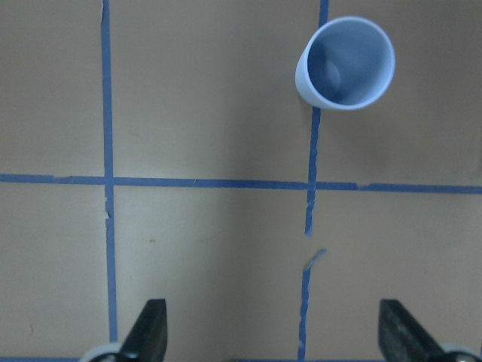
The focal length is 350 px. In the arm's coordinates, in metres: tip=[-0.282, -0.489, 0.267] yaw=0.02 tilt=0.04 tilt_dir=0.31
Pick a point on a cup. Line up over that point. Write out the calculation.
Cup: pixel (345, 68)
Where the gripper would land: (246, 206)
Offset right in the picture ≈ 0.114 m
Offset up in the picture ≈ 0.160 m
Picture right, in the arm's axes = (cos(yaw), sin(yaw)) = (cos(0.02), sin(0.02)) = (1.000, 0.020)
Picture up, in the arm's axes = (-sin(yaw), cos(yaw)) = (-0.020, 1.000)
Move = offset right × picture right + offset up × picture up = 0.114 × (1.000, 0.020) + 0.160 × (-0.020, 1.000) = (0.111, 0.162) m
Target = tip + move = (-0.282, -0.489) + (0.111, 0.162) = (-0.171, -0.327) m
Distance to move = √(0.111² + 0.162²) = 0.196 m
Lined up before moving (within 0.02 m)? 0.196 ≥ 0.02, so no
